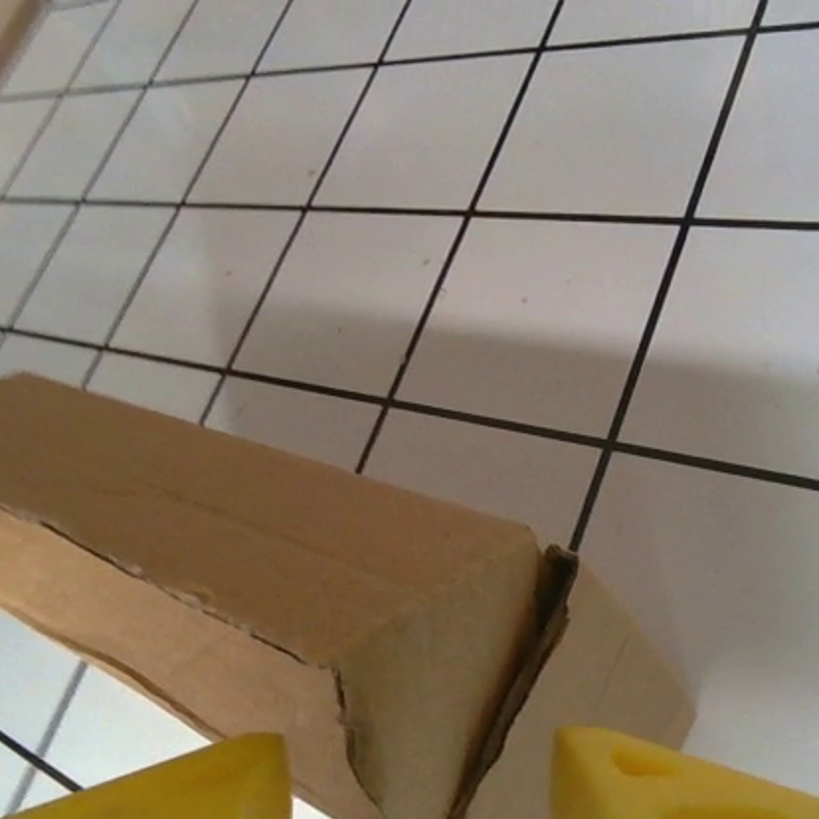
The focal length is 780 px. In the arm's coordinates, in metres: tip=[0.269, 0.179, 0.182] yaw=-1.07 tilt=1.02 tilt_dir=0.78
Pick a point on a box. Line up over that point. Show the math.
Box: pixel (226, 574)
Where the gripper would land: (435, 777)
Offset right in the picture ≈ -0.021 m
Offset up in the picture ≈ 0.024 m
Picture right, in the arm's axes = (cos(yaw), sin(yaw)) = (cos(-1.07), sin(-1.07)) = (0.480, -0.877)
Picture up, in the arm's axes = (-sin(yaw), cos(yaw)) = (0.877, 0.480)
Move = offset right * picture right + offset up * picture up = -0.021 * (0.480, -0.877) + 0.024 * (0.877, 0.480) = (0.011, 0.030) m
Goal = tip + move = (0.269, 0.179) + (0.011, 0.030) = (0.280, 0.209) m
Length of the move = sqrt(0.011^2 + 0.030^2) = 0.032 m
Lined up already (within 0.02 m)? 0.032 >= 0.02, so no
